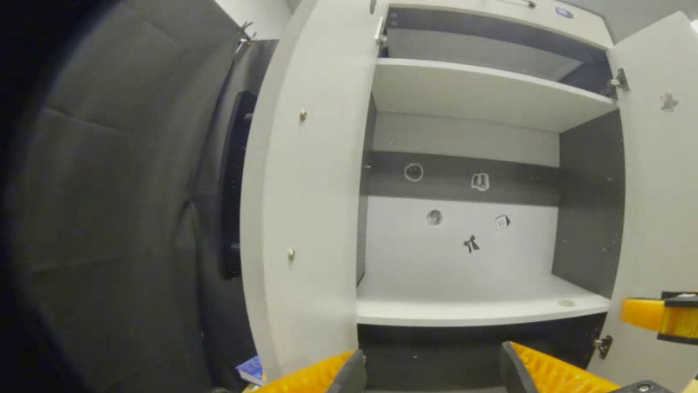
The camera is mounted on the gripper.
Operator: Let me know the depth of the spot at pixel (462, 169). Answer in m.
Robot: 0.576 meters
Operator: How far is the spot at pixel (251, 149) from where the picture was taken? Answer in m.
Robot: 0.137 meters
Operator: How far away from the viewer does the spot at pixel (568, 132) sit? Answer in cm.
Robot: 48.9 centimeters
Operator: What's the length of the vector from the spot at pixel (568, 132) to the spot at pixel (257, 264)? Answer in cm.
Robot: 69.9 centimeters
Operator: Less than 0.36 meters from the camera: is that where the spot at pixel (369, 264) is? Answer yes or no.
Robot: no
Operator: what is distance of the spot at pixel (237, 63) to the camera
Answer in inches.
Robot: 46.5 inches
